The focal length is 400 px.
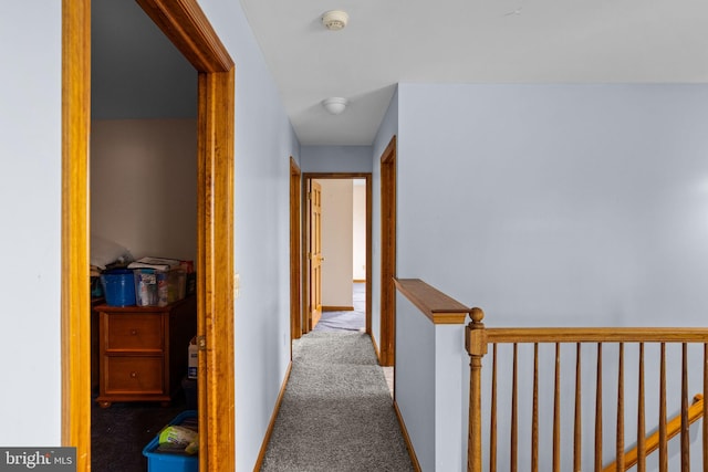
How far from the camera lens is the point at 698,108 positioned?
2928mm

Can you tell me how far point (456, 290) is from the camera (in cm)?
289

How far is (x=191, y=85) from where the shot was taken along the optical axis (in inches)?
114

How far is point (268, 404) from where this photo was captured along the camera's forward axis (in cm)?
257

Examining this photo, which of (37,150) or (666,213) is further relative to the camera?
(666,213)

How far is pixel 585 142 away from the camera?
2906 mm

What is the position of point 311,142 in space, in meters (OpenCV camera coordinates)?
(-0.50, -1.10, 4.69)

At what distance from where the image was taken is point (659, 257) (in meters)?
2.92

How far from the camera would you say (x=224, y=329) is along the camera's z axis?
164 centimetres

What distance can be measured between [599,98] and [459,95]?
1.01 metres

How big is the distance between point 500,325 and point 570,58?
71.0 inches

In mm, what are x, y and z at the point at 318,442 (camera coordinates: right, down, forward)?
(-226, 1300, 2527)

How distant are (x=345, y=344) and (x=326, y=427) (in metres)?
1.89

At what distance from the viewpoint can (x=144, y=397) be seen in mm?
2879

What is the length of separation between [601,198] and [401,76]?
5.53 feet

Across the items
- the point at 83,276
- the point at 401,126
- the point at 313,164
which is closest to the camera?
the point at 83,276

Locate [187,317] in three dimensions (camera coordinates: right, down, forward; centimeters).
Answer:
(-132, 65, 319)

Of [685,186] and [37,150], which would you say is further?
[685,186]

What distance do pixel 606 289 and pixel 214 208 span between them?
9.04 feet

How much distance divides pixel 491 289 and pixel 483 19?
1748 mm

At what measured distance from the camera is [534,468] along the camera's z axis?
1837 millimetres

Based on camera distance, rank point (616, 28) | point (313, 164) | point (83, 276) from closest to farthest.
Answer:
1. point (83, 276)
2. point (616, 28)
3. point (313, 164)

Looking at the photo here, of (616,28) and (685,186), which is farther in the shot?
(685,186)
